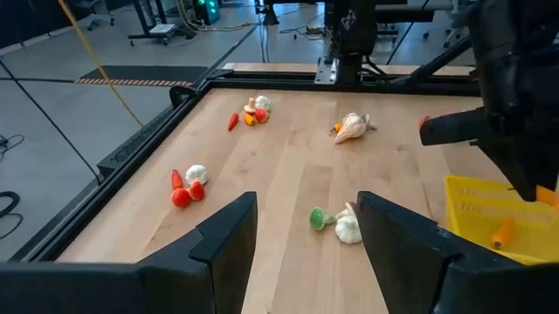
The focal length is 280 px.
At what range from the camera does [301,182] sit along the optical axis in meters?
0.462

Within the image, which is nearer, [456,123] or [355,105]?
[456,123]

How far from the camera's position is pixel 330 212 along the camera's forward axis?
410 mm

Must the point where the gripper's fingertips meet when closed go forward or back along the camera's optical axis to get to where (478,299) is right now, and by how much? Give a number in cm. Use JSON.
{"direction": "back", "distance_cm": 5.9}

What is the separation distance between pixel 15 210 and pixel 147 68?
7.751 ft

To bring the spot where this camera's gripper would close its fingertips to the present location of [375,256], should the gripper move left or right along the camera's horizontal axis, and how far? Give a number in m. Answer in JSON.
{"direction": "right", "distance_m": 0.020}

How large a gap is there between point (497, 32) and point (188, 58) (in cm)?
402.4

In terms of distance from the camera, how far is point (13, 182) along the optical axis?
1988 mm

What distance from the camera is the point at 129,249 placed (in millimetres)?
383

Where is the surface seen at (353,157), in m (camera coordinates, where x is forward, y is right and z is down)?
(0.504, 0.127, -0.004)

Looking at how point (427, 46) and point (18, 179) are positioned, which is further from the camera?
point (427, 46)

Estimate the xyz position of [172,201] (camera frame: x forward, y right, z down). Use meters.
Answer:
(0.425, -0.165, 0.063)

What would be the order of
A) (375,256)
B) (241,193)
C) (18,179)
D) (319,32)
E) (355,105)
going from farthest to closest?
(319,32), (18,179), (355,105), (241,193), (375,256)

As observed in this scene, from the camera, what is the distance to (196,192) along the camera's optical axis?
43.9 cm

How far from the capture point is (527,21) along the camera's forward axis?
239 mm

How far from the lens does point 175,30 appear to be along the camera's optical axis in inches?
181.69

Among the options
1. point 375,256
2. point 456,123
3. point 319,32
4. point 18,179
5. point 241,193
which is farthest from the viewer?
point 319,32

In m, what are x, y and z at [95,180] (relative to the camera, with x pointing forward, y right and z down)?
(1.933, -1.282, 0.145)

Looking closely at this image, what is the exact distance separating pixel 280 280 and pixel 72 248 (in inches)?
11.72

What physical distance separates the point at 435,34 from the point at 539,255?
12.784 feet

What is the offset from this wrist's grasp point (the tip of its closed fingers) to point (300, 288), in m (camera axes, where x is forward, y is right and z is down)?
(0.215, 0.012, 0.129)

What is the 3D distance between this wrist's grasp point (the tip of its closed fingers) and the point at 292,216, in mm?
306

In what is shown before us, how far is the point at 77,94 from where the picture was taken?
10.265 feet

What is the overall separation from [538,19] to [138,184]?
551 mm

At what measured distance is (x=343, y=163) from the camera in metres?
0.492

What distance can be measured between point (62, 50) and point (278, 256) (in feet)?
19.066

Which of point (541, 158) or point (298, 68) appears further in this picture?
point (298, 68)
